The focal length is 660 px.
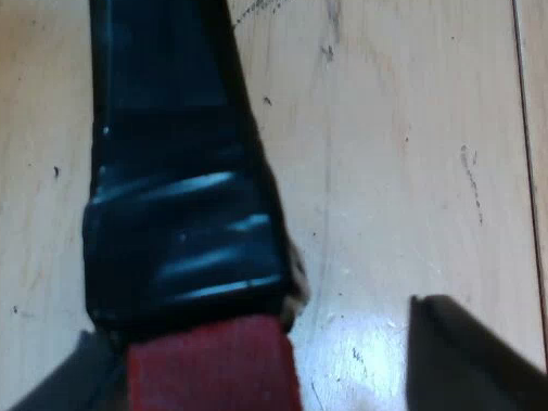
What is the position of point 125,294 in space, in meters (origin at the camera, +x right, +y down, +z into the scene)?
(-0.019, 0.011, 0.082)

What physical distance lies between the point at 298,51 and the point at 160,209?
7.35 inches

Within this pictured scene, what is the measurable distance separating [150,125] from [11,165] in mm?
182

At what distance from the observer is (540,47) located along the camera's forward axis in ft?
0.834

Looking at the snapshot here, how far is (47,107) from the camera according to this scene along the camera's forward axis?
259 millimetres

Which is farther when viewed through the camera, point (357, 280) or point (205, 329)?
point (357, 280)

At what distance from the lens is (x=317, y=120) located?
0.819 feet

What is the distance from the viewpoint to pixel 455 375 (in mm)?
95

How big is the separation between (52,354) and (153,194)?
162 millimetres

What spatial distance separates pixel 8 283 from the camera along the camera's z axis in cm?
23.6

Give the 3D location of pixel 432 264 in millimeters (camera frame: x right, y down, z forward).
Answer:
(55, 20, 229)

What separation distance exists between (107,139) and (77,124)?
0.175 m

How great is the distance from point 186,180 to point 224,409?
0.096 ft

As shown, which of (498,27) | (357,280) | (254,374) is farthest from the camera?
(498,27)

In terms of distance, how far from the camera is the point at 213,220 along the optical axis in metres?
0.084

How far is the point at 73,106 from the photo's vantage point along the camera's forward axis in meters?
0.258

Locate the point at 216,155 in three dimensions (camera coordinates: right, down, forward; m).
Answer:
(-0.008, -0.007, 0.088)

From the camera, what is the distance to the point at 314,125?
0.249 metres

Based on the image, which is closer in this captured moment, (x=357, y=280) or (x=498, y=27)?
(x=357, y=280)

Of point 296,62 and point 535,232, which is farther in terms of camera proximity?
point 296,62

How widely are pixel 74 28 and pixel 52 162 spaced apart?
59 millimetres

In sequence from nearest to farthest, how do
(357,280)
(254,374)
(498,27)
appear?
(254,374)
(357,280)
(498,27)

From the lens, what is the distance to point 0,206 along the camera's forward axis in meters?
0.246
